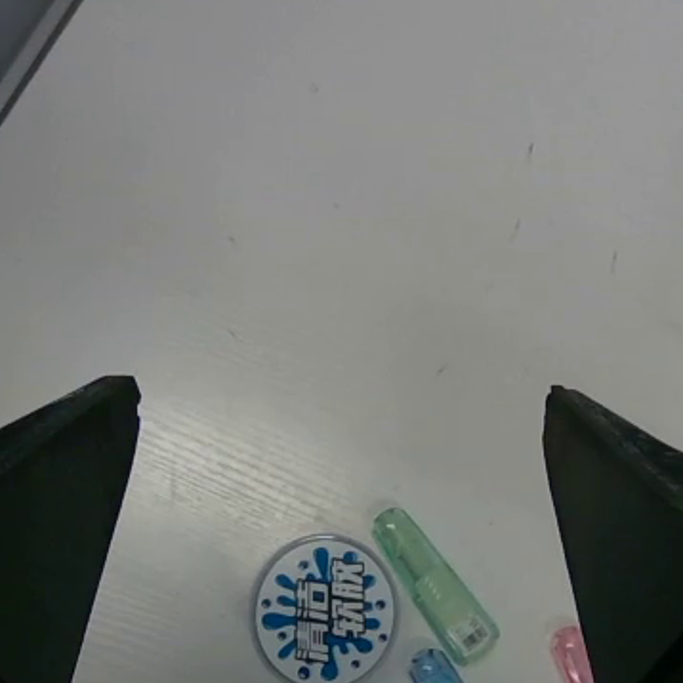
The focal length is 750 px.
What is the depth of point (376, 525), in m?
0.387
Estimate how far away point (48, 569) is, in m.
0.110
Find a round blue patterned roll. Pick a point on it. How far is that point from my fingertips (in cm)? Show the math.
Where the fingertips would meet: pixel (335, 400), depth ≈ 14.9 cm
Round blue patterned roll: pixel (325, 609), depth ≈ 31.3 cm
Ahead = object depth - fingertip depth = 31.3 - 14.9 = 16.4 cm
Right of the fingertips ≈ -1.1 cm
Down from the fingertips ≈ 10.6 cm
Total distance = √(ahead² + right² + down²) = √(16.4² + (-1.1)² + 10.6²) = 19.6 cm
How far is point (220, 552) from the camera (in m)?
0.379
